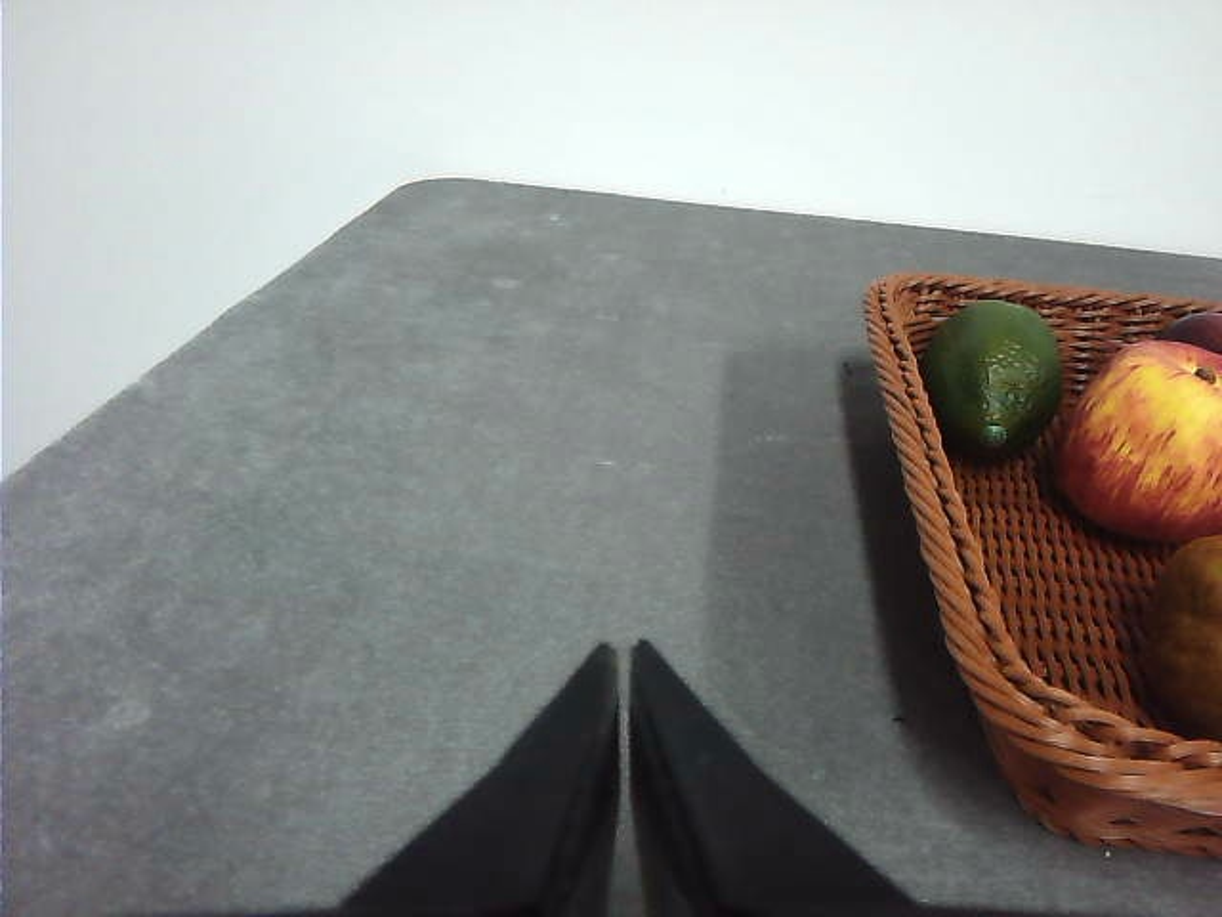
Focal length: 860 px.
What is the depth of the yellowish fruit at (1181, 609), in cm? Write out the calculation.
Actual size ≈ 5.3 cm
Edge pixels: (1181, 547), (1181, 725)
Apparent size = 725 - 547 = 178 px
Distance from the camera = focal length × actual size / apparent size = 860 × 5.3 / 178 = 25.6 cm
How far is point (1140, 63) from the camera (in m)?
0.62
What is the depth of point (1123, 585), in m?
0.31
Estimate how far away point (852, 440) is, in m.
0.40
